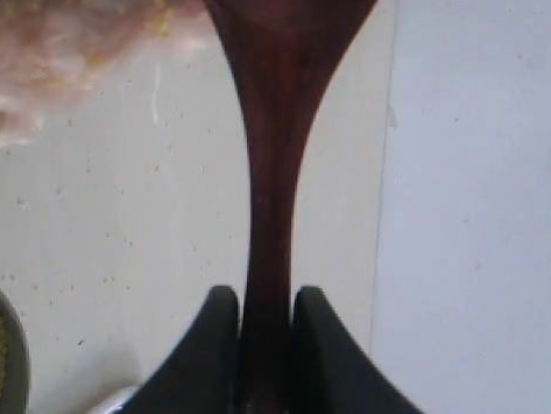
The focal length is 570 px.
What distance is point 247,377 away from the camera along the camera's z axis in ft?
0.343

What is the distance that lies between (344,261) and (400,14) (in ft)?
0.794

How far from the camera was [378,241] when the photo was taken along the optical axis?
2.089 feet

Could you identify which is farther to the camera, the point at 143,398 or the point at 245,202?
the point at 245,202

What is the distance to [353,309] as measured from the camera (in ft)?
2.073

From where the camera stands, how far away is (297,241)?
19.45 inches

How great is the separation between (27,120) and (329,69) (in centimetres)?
20.3

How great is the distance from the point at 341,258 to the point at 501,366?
234 mm

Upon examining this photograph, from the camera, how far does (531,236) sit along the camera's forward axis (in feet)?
1.780

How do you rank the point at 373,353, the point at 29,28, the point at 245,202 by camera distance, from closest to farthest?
the point at 29,28 < the point at 245,202 < the point at 373,353

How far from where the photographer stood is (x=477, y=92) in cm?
50.5

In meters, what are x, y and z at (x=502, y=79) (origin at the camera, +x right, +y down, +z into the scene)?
(0.191, -0.107, 0.483)

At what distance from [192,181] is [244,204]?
0.061 m

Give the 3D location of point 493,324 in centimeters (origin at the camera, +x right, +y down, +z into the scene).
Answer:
(23.3, 12.6, 62.9)

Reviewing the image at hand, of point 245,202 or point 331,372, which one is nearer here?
point 331,372

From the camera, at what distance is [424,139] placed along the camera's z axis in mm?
567

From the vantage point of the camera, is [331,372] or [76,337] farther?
[76,337]

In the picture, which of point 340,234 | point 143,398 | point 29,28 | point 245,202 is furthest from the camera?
point 340,234

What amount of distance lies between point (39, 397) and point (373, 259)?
0.399 metres

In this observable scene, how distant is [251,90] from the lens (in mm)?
103

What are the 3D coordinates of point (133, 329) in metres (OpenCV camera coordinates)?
(-0.088, 0.076, 0.362)

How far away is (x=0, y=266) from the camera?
0.276 metres

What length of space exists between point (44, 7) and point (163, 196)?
5.31 inches
